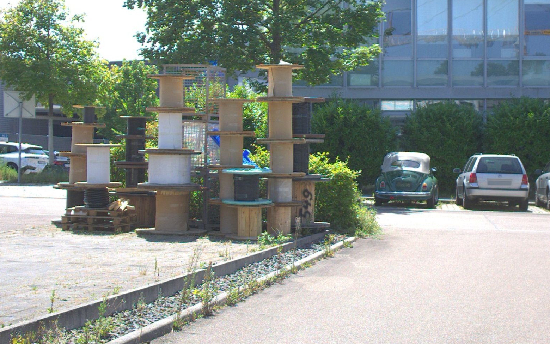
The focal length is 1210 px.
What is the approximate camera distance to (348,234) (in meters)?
21.1

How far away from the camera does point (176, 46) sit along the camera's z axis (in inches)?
1322

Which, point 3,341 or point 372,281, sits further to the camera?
point 372,281

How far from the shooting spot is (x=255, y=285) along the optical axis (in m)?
13.3

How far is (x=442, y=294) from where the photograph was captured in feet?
44.6

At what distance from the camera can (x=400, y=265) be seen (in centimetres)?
1690

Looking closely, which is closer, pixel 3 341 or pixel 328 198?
pixel 3 341

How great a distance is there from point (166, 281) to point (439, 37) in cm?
3060

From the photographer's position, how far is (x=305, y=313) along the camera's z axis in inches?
471

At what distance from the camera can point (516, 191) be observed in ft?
102

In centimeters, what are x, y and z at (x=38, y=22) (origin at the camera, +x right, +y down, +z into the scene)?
(-812, -510, 4148)

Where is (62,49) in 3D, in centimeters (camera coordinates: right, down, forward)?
(-745, -425, 4251)

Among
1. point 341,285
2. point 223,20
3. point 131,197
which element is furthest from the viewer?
point 223,20

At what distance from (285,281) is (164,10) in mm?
21891

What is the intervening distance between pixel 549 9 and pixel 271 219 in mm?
26052

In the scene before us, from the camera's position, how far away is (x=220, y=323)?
1125 cm

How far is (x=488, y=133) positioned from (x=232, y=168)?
20140 millimetres

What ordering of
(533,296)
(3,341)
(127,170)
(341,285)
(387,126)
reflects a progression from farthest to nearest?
(387,126), (127,170), (341,285), (533,296), (3,341)

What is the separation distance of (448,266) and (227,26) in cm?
1500

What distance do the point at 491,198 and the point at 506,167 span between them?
0.95m

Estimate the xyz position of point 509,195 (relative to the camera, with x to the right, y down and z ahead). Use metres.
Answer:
(6.05, 0.60, 31.17)

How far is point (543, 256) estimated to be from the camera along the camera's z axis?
60.1 ft

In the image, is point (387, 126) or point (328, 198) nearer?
point (328, 198)
